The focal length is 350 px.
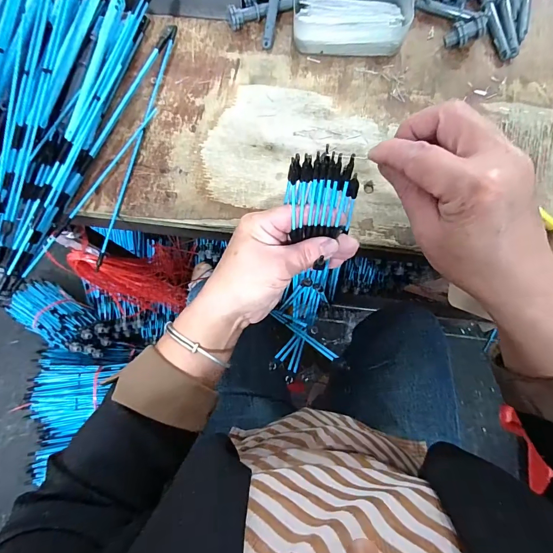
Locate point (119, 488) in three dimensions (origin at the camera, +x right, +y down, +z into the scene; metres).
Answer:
(-0.106, 0.143, 0.240)

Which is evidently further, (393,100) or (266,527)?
(393,100)

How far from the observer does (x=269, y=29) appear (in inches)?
14.36

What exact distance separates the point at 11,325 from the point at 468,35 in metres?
1.356

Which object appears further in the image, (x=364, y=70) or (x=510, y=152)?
(x=364, y=70)

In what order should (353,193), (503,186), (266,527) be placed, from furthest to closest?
(353,193) > (266,527) > (503,186)

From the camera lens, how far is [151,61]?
1.176 ft

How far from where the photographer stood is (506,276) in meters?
0.176

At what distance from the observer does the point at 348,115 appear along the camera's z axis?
355 millimetres

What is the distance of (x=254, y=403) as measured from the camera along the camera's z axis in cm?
43.5

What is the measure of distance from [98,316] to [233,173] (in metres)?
0.766

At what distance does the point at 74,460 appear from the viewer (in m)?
0.251

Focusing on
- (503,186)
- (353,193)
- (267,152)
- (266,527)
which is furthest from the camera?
(267,152)

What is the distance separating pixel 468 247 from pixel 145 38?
392 millimetres

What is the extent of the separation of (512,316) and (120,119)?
0.378 m

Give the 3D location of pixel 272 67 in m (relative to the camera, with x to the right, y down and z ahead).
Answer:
(-0.004, -0.224, 0.368)

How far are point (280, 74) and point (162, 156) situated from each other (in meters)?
0.152

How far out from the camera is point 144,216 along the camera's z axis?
336mm

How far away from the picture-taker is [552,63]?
1.235ft

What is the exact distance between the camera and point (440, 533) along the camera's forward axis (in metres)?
0.176

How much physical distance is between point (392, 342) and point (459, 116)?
39.6cm

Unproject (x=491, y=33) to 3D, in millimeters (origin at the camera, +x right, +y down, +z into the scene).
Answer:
(238, -268, 372)

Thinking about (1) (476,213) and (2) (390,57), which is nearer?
(1) (476,213)
